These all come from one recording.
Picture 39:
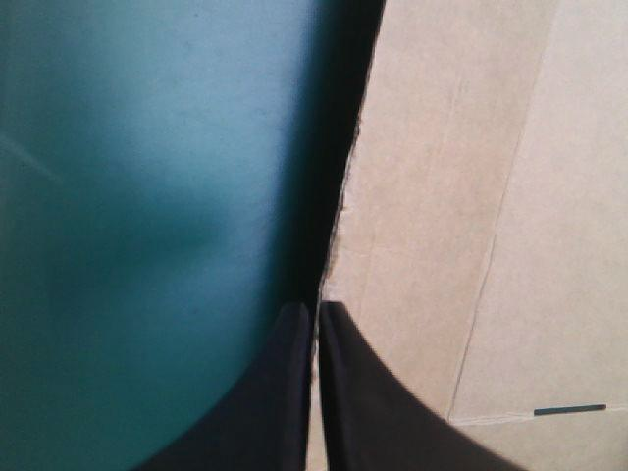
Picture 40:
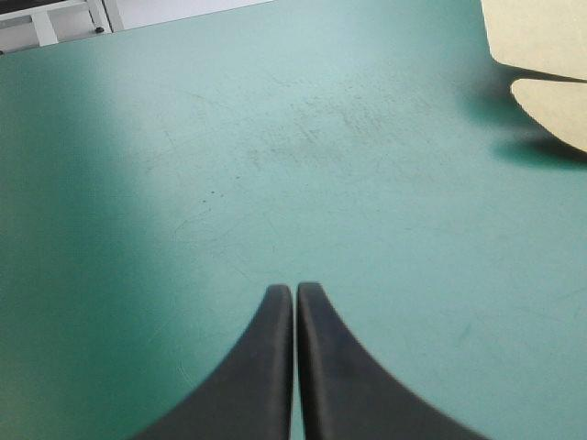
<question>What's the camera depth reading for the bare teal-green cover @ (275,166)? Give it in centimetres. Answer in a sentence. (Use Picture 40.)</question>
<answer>I'd estimate 45.5 cm.</answer>
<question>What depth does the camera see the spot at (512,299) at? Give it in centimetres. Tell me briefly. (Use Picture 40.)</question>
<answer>33.1 cm, roughly.</answer>
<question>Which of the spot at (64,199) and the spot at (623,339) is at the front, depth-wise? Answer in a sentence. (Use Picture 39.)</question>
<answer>The spot at (64,199) is closer.</answer>
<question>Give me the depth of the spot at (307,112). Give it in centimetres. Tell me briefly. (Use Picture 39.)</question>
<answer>Looks like 17.3 cm.</answer>
